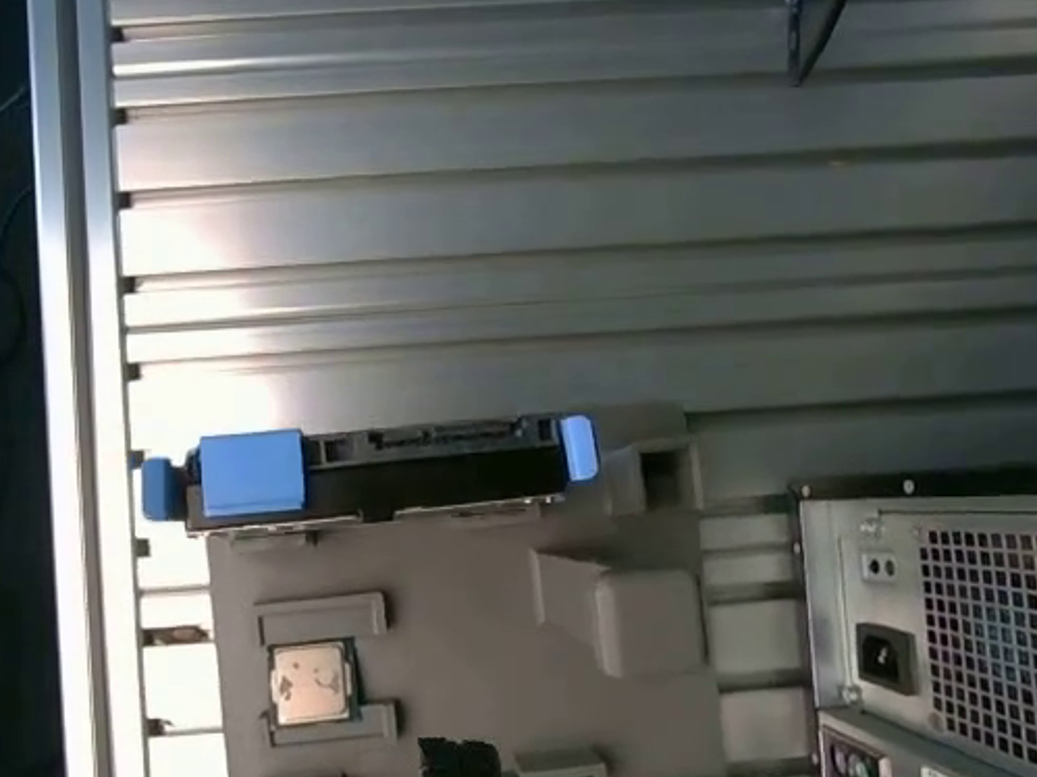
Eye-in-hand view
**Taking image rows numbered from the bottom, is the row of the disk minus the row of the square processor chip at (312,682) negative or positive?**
positive

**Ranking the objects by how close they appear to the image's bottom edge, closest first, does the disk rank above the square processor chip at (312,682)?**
no

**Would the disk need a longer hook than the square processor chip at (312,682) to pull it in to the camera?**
no

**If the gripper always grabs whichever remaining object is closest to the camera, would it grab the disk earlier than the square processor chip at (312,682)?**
yes

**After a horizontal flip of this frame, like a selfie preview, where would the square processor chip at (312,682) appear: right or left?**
right

